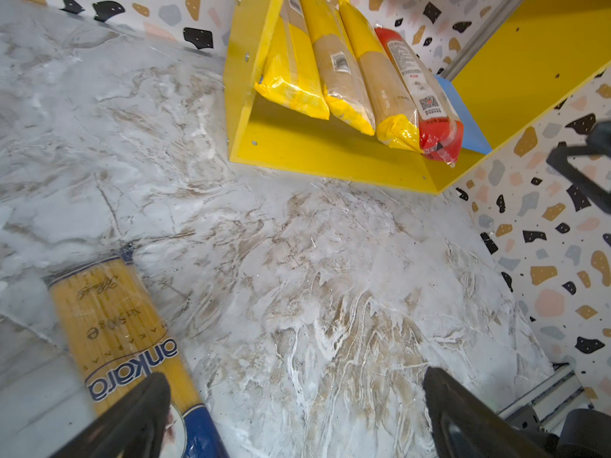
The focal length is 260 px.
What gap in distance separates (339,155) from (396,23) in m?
0.346

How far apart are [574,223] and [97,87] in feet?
3.017

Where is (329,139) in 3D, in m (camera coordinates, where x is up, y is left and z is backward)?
(0.172, -0.048, -0.548)

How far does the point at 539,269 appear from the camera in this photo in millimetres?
615

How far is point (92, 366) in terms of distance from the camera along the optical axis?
8.56 inches

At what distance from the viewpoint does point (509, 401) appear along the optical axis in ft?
1.456

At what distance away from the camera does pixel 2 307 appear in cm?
22.9

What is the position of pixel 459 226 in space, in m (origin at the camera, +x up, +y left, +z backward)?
(0.003, -0.368, -0.632)

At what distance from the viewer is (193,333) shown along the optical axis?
28.4 cm

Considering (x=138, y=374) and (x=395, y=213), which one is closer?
(x=138, y=374)

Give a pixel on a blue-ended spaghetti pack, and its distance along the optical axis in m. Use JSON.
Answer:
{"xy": [115, 317], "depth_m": 0.237}

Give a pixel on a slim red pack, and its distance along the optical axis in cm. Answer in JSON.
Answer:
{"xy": [424, 99], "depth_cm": 39.8}

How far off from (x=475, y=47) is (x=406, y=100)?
531mm

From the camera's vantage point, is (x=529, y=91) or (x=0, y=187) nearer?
(x=0, y=187)

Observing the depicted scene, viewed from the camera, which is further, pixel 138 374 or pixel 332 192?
pixel 332 192

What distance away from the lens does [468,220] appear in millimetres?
666

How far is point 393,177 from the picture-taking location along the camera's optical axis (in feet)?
1.920

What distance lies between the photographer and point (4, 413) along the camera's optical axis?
199 millimetres

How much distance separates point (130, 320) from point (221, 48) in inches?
21.39
